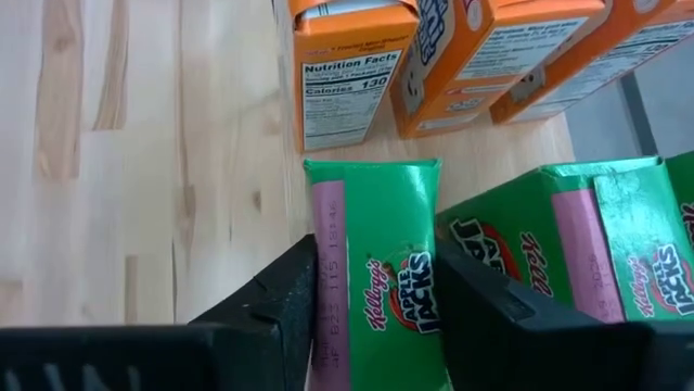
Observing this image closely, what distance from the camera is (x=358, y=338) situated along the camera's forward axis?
83 mm

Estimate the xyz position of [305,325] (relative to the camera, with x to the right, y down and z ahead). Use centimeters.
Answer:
(-0.9, 3.1, 8.1)

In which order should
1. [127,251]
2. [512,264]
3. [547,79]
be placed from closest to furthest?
[512,264] → [547,79] → [127,251]

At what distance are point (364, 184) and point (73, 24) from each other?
450 mm

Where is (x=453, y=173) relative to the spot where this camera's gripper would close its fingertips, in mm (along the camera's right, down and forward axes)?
(60, -31, 119)

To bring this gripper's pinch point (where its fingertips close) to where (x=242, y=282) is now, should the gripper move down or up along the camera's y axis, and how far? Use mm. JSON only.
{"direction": "down", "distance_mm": 69}

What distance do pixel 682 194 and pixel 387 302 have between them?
0.394ft

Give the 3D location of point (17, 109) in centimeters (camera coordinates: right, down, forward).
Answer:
(-33.1, -8.4, 35.3)

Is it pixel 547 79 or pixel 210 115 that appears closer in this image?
pixel 547 79

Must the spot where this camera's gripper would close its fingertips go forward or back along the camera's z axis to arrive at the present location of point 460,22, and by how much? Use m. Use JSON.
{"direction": "forward", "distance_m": 0.023}

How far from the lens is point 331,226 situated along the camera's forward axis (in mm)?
90

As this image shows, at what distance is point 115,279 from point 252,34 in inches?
11.46

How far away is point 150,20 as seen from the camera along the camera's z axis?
1.268ft

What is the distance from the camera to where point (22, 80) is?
1.177 ft

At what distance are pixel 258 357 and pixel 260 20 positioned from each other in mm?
421

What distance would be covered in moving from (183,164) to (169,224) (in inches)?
2.43

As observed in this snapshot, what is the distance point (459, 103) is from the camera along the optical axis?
0.180m

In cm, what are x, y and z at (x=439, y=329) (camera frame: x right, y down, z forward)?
(2.3, 3.3, 8.5)

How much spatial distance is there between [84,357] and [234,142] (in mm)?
353

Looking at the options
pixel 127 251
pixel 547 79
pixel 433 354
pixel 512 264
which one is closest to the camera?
pixel 433 354

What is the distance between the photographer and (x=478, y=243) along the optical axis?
0.482 feet

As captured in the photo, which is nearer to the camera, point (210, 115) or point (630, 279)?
point (630, 279)

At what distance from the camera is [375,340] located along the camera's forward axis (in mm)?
83

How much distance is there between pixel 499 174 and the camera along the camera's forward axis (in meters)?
0.231

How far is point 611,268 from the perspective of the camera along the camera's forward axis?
9.5 centimetres

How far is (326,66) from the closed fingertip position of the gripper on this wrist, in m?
0.066

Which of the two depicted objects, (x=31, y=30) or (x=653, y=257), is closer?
(x=653, y=257)
